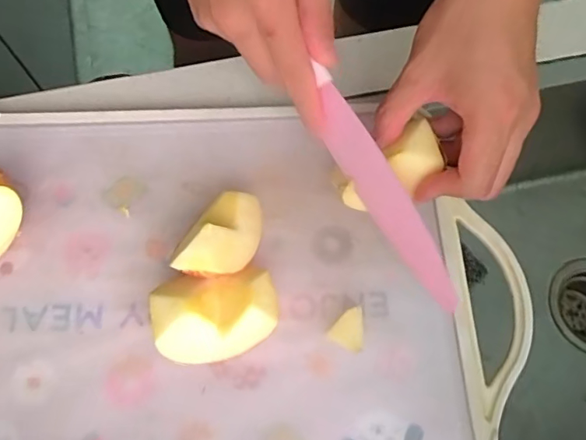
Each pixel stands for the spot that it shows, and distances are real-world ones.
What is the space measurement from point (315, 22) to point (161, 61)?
47.56 inches

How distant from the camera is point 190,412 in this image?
31.4 cm

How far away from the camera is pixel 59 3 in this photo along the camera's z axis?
125.8 cm

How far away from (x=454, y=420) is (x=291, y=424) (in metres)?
0.10

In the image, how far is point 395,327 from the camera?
33.4 centimetres

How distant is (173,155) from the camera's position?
0.36 metres

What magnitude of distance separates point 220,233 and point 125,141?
125 millimetres

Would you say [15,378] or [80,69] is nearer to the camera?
[15,378]

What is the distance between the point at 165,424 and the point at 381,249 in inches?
7.08

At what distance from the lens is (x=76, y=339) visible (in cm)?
32.5

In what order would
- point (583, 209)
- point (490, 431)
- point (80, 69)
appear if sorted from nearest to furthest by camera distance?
point (490, 431), point (583, 209), point (80, 69)

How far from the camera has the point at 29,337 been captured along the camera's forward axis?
12.91 inches

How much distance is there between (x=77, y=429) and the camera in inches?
12.23

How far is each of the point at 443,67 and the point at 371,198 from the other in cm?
9.2

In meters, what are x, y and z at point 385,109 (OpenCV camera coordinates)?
(0.060, -0.072, 0.316)

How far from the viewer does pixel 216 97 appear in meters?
0.40

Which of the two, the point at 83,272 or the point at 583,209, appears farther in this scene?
the point at 583,209

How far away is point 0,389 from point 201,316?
13.9 centimetres

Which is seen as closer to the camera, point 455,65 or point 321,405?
point 455,65

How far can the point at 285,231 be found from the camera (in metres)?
0.35

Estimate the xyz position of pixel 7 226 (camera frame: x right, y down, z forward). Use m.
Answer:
(-0.187, 0.004, 0.322)

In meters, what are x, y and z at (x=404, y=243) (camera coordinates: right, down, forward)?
(0.070, 0.014, 0.314)

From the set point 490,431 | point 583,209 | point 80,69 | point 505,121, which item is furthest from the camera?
point 80,69
